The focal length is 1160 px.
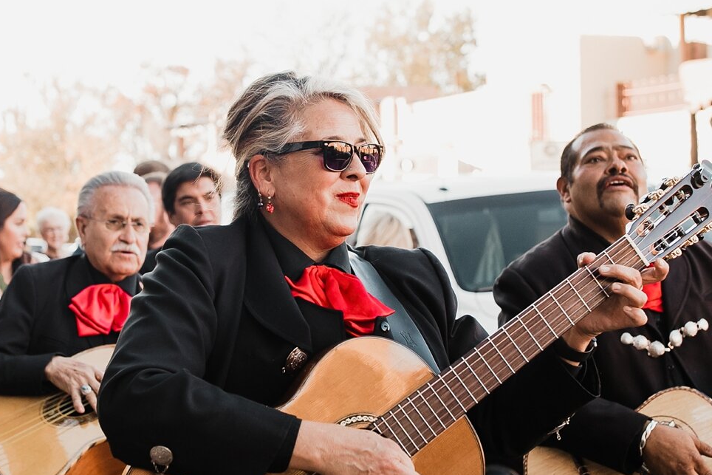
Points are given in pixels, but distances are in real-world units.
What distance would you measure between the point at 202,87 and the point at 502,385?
152 ft

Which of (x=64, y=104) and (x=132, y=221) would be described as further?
(x=64, y=104)

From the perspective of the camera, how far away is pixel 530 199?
695 cm

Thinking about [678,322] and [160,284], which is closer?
[160,284]

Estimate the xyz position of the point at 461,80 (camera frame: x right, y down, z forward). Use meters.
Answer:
(5.70, -8.50, 63.53)

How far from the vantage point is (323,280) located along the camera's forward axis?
266 cm

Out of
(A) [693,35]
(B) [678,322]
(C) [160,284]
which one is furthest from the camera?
(A) [693,35]

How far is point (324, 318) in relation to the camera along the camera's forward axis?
2.66 meters

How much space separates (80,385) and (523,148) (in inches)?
1113

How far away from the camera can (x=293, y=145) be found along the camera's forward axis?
8.65 ft

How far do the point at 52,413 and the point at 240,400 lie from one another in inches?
61.6

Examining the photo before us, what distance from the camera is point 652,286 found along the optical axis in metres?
3.51

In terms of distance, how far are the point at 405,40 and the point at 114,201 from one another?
59058 millimetres

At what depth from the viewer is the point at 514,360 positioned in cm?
268

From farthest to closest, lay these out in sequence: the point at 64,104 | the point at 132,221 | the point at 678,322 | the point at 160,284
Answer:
the point at 64,104 > the point at 132,221 > the point at 678,322 > the point at 160,284

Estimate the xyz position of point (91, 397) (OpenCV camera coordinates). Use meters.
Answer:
(-0.82, 0.50, 3.59)

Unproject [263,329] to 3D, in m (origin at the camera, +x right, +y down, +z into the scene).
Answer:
(-0.21, 0.21, 2.63)

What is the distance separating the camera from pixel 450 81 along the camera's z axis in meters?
62.7

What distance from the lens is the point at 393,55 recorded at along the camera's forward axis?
62219mm

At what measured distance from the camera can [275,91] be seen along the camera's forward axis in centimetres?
270

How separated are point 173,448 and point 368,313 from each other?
1.85 ft

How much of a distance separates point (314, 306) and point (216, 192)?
3032mm

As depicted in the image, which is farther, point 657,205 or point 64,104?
point 64,104
